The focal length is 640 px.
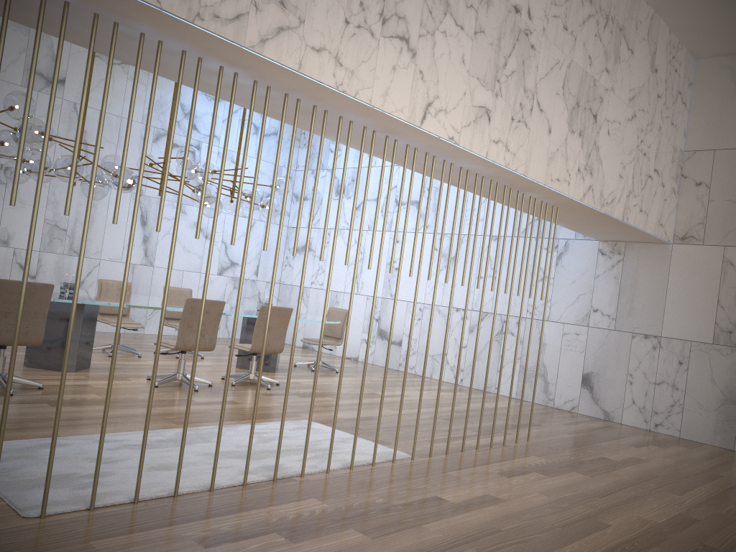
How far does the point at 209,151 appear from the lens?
358cm

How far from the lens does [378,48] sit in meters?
4.12

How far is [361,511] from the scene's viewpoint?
12.5ft

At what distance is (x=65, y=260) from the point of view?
1058 cm

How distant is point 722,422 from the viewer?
786 centimetres

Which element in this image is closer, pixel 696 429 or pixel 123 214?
pixel 696 429

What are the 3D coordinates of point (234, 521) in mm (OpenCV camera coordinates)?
(-706, 1300, 3376)

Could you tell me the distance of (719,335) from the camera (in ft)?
26.2

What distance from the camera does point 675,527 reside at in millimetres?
4319

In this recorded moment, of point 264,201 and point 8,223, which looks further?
point 8,223

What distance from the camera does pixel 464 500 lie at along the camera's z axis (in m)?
4.29

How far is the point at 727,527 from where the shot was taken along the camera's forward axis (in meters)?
4.50

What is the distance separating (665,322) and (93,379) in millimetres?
7058

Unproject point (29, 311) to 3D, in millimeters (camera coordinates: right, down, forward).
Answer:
(-3004, 315, 5649)

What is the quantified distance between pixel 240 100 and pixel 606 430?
6.11 m

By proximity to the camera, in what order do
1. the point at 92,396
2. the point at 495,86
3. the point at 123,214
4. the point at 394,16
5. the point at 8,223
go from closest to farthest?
the point at 394,16 < the point at 495,86 < the point at 92,396 < the point at 8,223 < the point at 123,214

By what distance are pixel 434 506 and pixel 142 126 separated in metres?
9.48

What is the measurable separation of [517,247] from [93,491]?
13.9 feet

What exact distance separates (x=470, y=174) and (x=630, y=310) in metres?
4.21

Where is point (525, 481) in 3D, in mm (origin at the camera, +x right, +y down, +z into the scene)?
(1227, 1609, 4980)

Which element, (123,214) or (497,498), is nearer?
(497,498)

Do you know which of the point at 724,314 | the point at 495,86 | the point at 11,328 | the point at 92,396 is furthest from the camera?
the point at 724,314

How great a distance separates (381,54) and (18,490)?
3.31 meters
